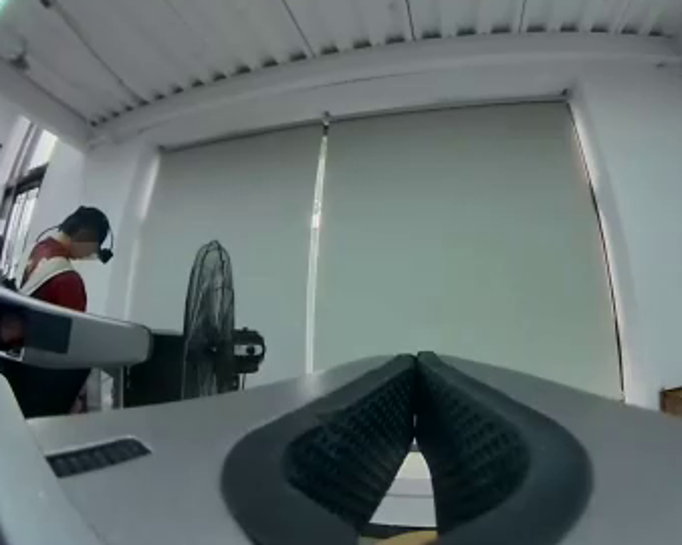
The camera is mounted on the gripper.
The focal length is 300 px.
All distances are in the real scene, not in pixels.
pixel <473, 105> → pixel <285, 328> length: 7.0 feet
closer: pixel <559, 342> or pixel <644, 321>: pixel <644, 321>
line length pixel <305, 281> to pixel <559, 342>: 5.7 feet
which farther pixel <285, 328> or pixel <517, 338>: pixel <285, 328>
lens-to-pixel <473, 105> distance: 6.0 feet
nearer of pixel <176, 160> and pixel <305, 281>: pixel <305, 281>
